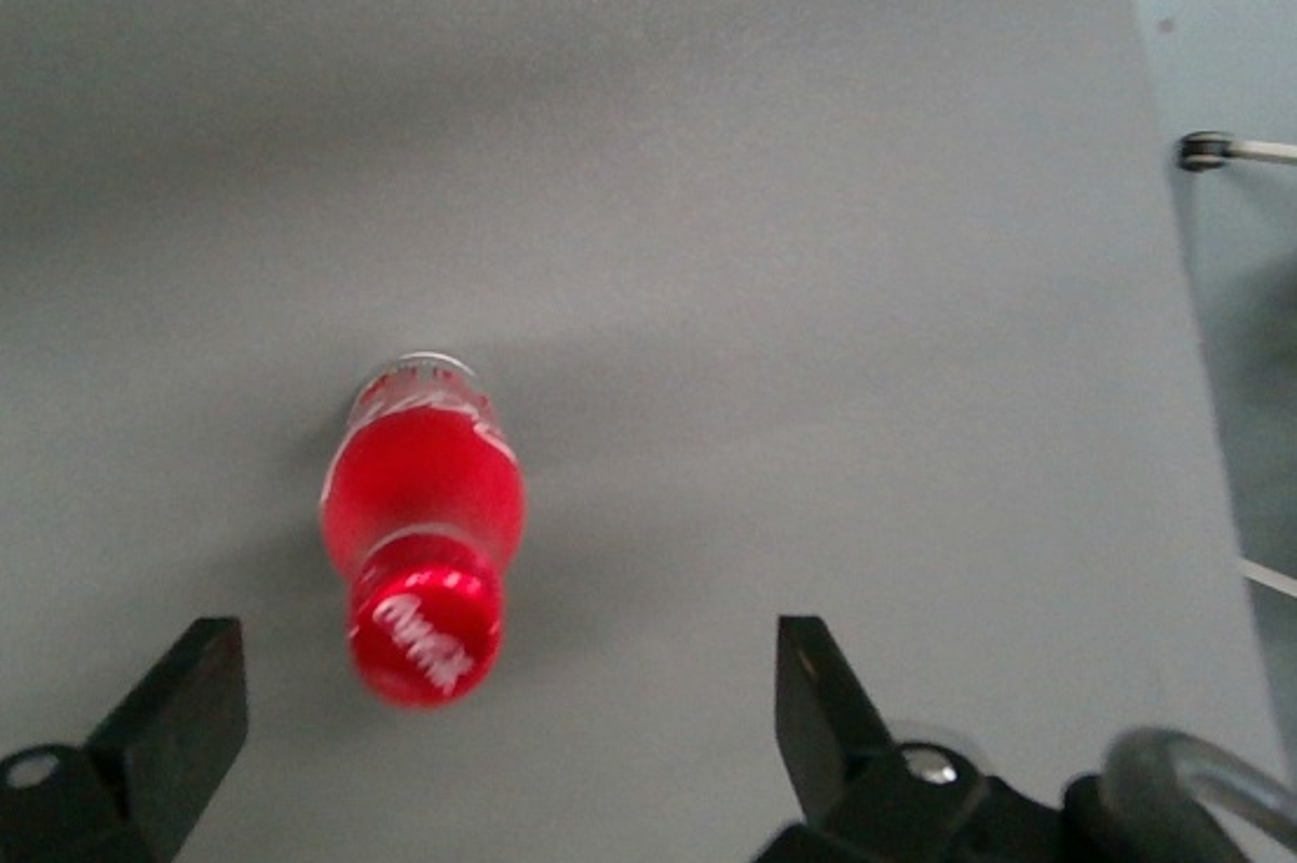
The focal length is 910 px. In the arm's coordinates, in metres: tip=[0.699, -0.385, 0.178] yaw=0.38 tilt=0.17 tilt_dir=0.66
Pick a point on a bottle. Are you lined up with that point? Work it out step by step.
Bottle: pixel (423, 491)
Spot straight below the gripper: (495, 611)
Offset right in the picture ≈ -0.013 m
Offset up in the picture ≈ 0.012 m
Picture right, in the arm's axes = (cos(yaw), sin(yaw)) = (cos(0.38), sin(0.38)) = (0.929, 0.371)
Picture up, in the arm's axes = (-sin(yaw), cos(yaw)) = (-0.371, 0.929)
Move = offset right * picture right + offset up * picture up = -0.013 * (0.929, 0.371) + 0.012 * (-0.371, 0.929) = (-0.017, 0.006) m
Target = tip + move = (0.699, -0.385) + (-0.017, 0.006) = (0.682, -0.379) m
Length of the move = sqrt((-0.017)^2 + 0.006^2) = 0.018 m
Lined up (within 0.02 m)? 0.018 < 0.02, so yes
